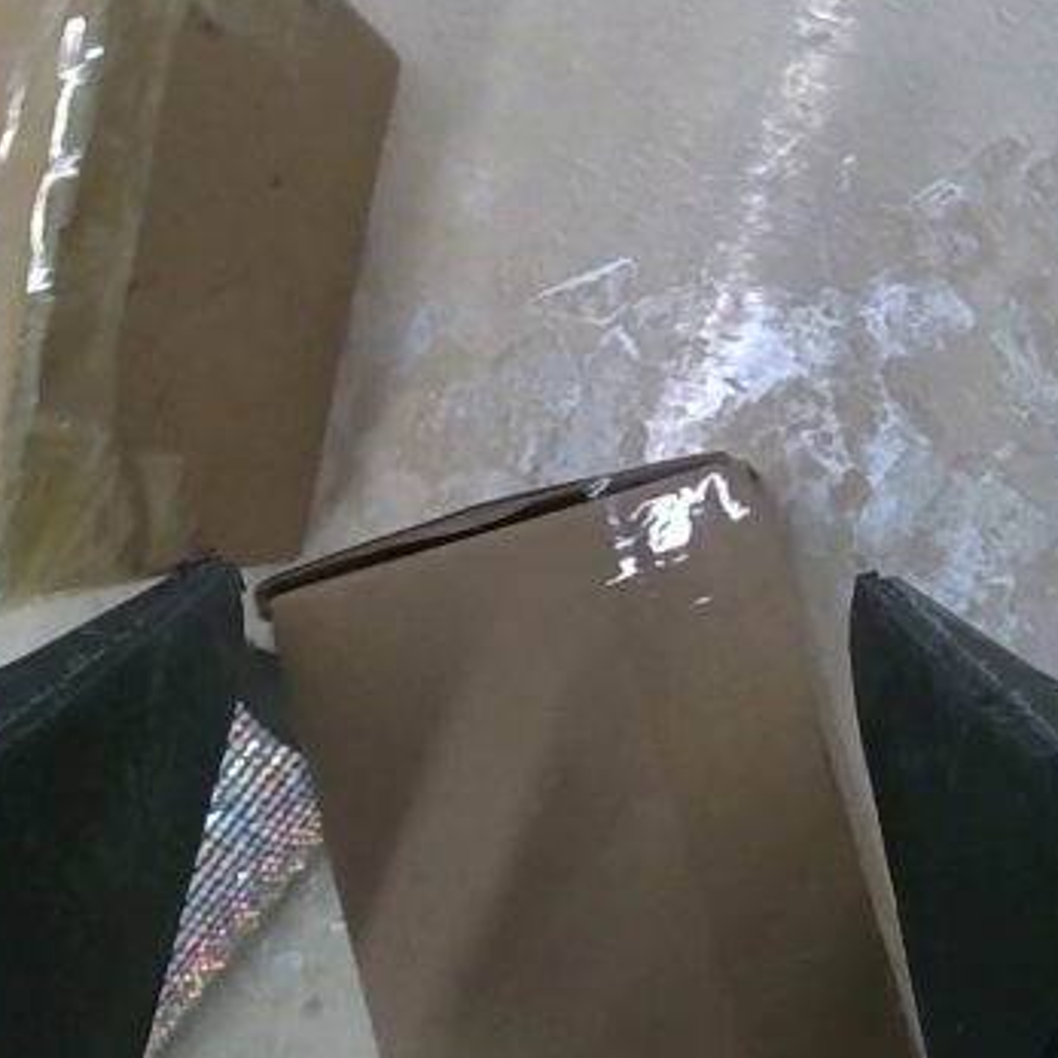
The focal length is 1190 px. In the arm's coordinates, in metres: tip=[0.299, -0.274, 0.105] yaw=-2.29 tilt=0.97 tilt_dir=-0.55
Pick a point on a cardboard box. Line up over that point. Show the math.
Cardboard box: at (13, 251)
Where the gripper would land: (545, 608)
Offset right in the picture ≈ -0.069 m
Offset up in the picture ≈ 0.045 m
Picture right, in the arm's axes = (cos(yaw), sin(yaw)) = (cos(-2.29), sin(-2.29)) = (-0.659, -0.752)
Picture up, in the arm's axes = (-sin(yaw), cos(yaw)) = (0.752, -0.659)
Move = offset right × picture right + offset up × picture up = -0.069 × (-0.659, -0.752) + 0.045 × (0.752, -0.659) = (0.079, 0.022) m
Target = tip + move = (0.299, -0.274) + (0.079, 0.022) = (0.378, -0.252) m
Length of the move = √(0.079² + 0.022²) = 0.082 m
Lined up before the move (within 0.02 m)? 0.082 ≥ 0.02, so no
